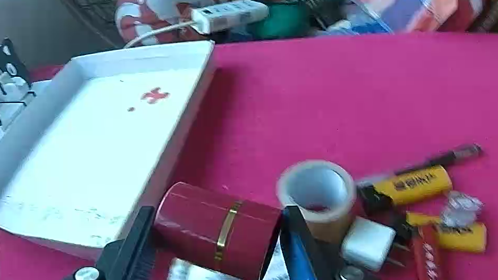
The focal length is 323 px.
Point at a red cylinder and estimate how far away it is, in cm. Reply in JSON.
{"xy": [217, 232], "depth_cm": 10.0}
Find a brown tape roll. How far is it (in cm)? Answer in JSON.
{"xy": [318, 194], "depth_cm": 21.2}
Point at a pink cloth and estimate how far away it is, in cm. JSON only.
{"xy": [431, 100], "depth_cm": 29.0}
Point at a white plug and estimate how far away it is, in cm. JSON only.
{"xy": [368, 244], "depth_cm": 18.1}
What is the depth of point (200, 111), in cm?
36.9
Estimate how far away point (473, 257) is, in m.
0.164
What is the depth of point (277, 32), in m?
0.516
